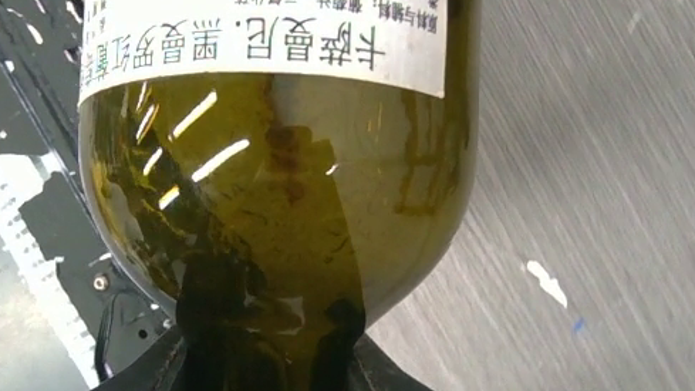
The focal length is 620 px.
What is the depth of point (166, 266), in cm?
10.4
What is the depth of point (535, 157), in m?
0.31
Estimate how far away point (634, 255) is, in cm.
30.4
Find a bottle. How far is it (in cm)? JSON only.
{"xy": [279, 56], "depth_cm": 8.6}
